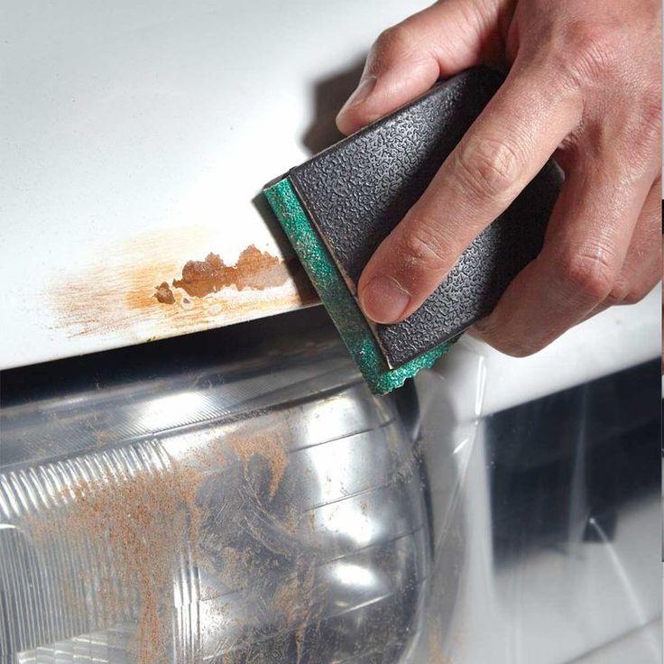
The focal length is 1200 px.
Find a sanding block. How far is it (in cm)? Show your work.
Pixel: (380, 199)
Edges: (372, 389), (439, 83)
Size in the image = √((439 - 372)² + (389 - 83)²) = 313 px
Actual size ≈ 9.3 cm
Depth = focal length · actual size / size in the image = 1200 · 9.3 / 313 = 35.7 cm
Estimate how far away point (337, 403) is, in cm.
38.9
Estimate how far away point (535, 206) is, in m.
0.375
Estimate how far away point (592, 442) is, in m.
0.438
